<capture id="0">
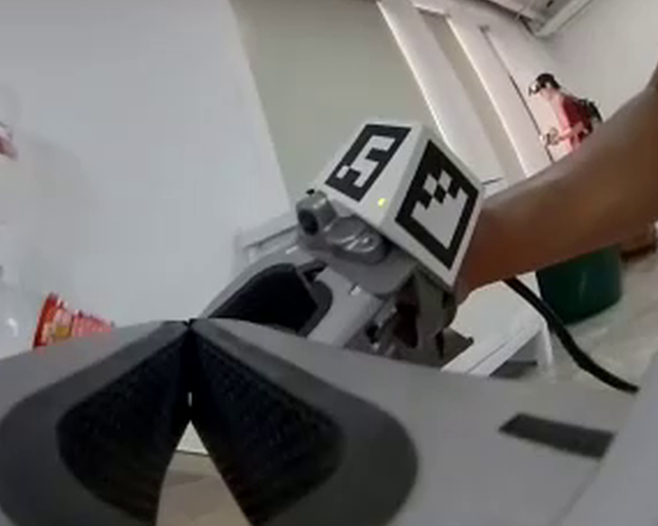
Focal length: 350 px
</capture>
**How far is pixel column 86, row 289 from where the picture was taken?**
0.993 m

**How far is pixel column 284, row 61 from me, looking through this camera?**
1.818 m

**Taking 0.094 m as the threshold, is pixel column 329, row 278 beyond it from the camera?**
yep

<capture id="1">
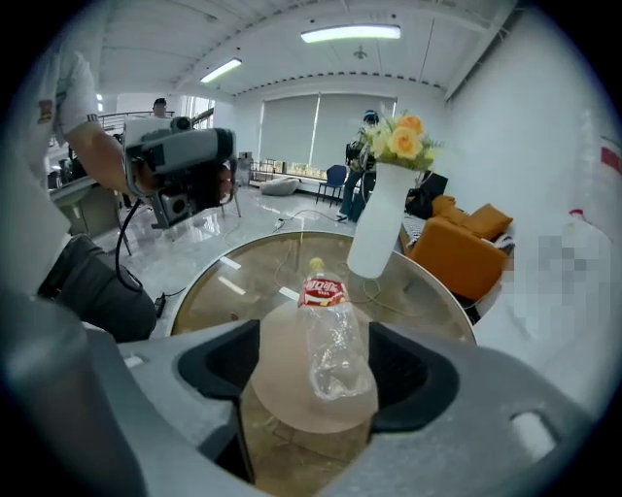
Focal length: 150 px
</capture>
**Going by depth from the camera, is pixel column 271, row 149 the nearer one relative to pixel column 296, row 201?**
nope

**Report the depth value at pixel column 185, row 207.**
0.152 m

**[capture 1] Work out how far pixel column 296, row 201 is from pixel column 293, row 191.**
0.725 m

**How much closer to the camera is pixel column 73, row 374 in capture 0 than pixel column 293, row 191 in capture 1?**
3.404 m

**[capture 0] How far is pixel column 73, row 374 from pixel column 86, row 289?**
1.174 m

